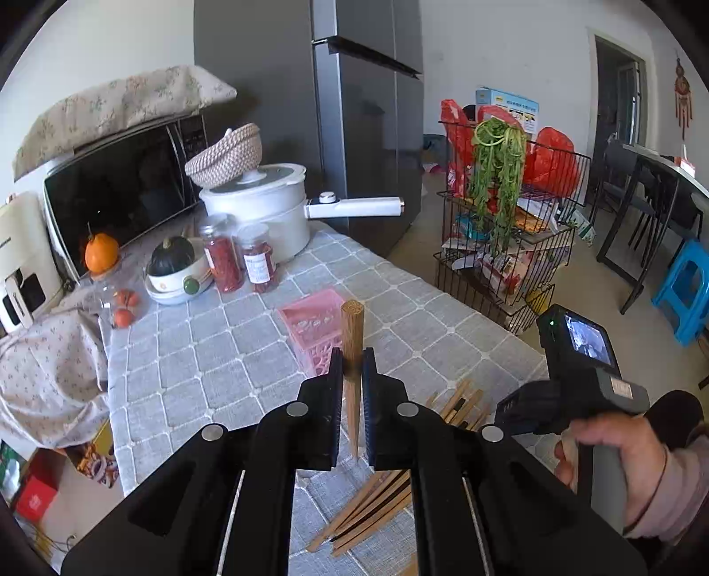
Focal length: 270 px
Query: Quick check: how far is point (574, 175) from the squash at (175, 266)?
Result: That's roughly 85.6 cm.
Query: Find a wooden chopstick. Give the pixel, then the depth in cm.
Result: (352, 321), 10.7 cm
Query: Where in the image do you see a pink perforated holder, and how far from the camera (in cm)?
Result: (309, 317), 34.0 cm
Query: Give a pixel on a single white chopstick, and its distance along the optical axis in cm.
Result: This image doesn't seem to have a single white chopstick in it.
